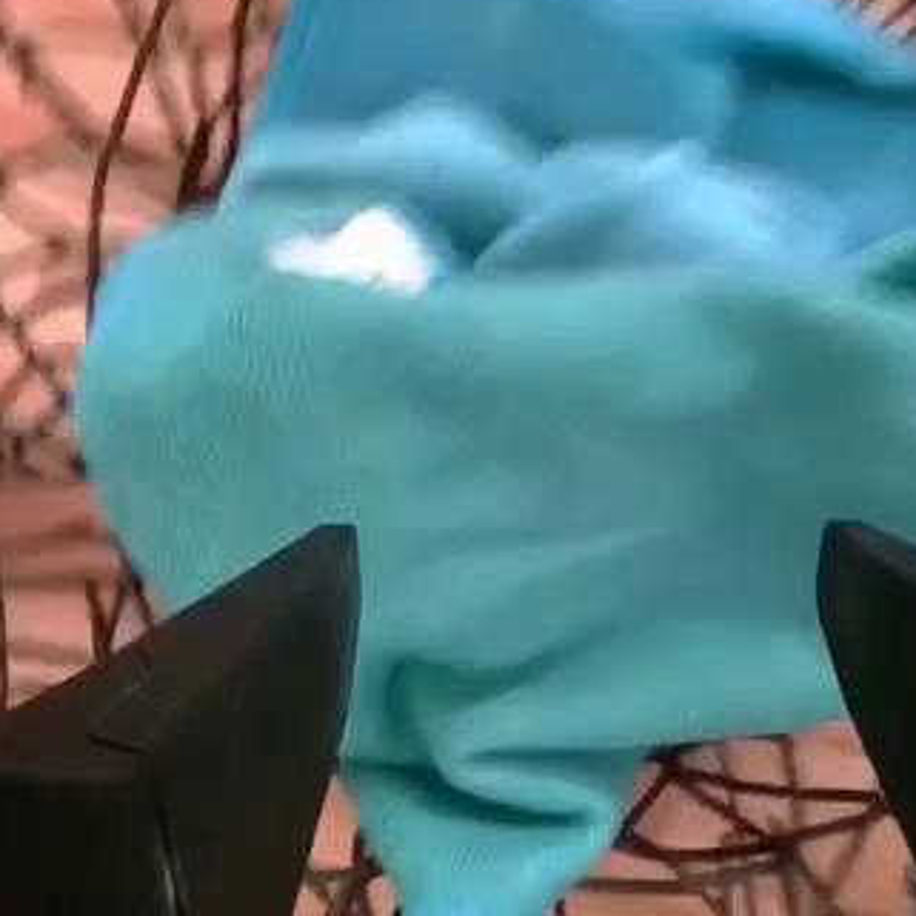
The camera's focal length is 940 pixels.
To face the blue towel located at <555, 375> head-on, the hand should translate 0.003m to the left and 0.004m up.
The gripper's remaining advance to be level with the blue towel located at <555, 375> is 0.057m.
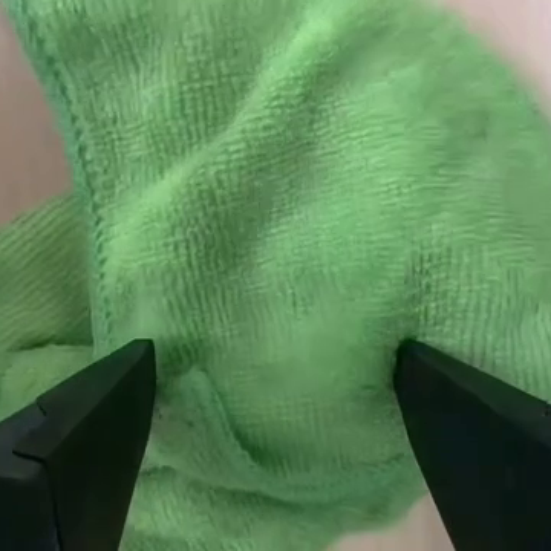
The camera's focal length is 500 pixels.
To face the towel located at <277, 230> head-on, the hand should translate 0.000m to the left and 0.026m up.
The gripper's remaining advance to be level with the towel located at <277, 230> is 0.019m.
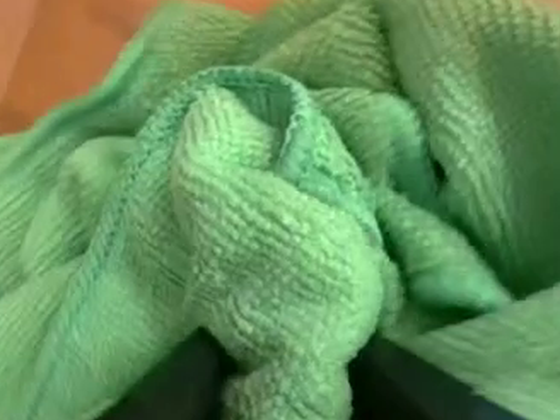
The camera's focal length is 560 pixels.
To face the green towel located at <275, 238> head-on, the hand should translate 0.004m to the left and 0.028m up.
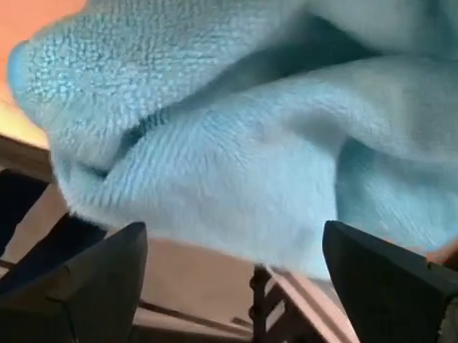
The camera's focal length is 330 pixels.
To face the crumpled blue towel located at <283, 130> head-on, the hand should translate 0.016m to the right and 0.033m up.
